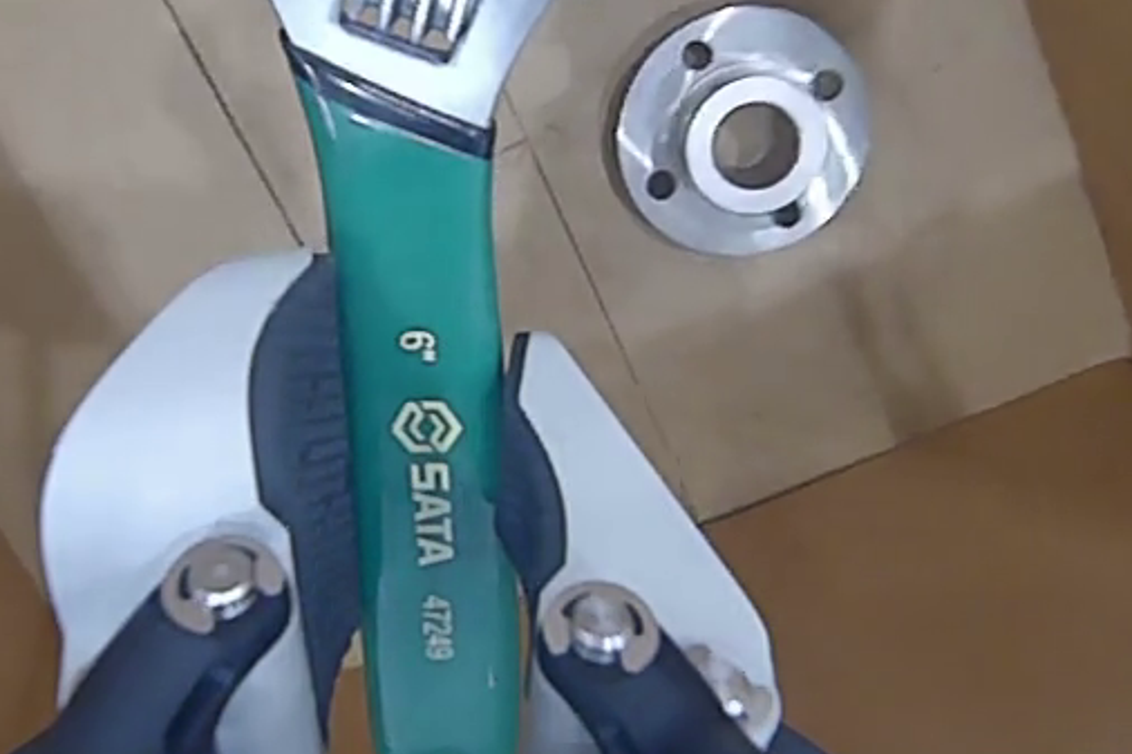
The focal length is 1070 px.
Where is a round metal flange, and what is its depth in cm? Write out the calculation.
Pixel: (748, 124)
Edge pixels: (616, 130), (869, 130)
Apparent size = 869 − 616 = 253 px
Physical size ≈ 5.9 cm
Depth = focal length × physical size / apparent size = 1070 × 5.9 / 253 = 25.0 cm
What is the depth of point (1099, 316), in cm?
26.2
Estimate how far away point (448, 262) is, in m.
0.12
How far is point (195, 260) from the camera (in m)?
0.28
